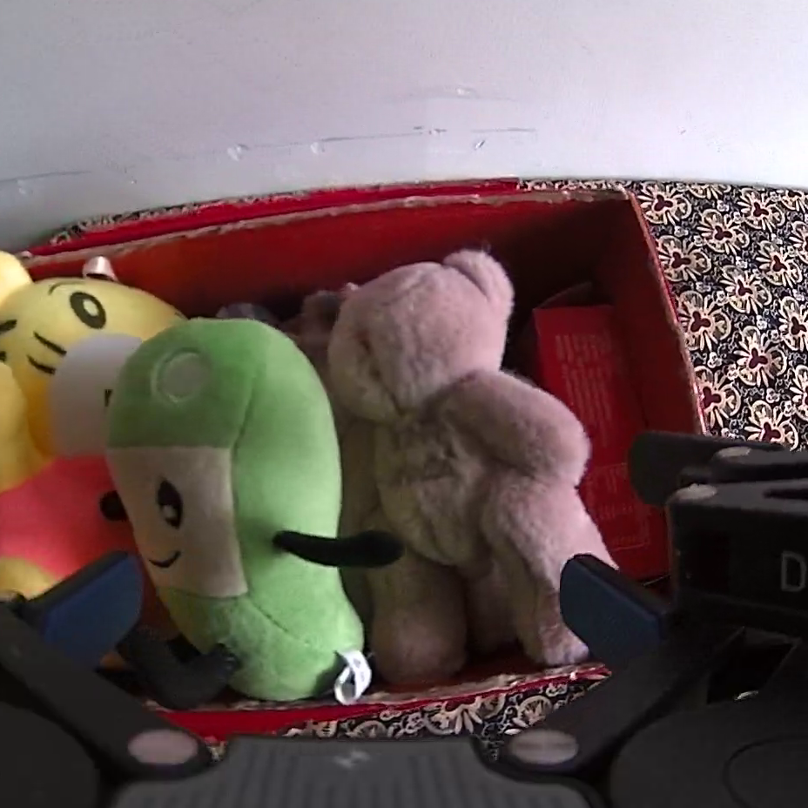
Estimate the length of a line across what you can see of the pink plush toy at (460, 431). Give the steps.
True size ≈ 14.9 cm
Endpoints: (432, 263), (498, 648)
Apparent size = √((498 - 432)² + (648 - 263)²) = 391 px
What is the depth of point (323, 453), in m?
0.204
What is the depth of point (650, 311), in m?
0.263
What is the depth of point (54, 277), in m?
0.272
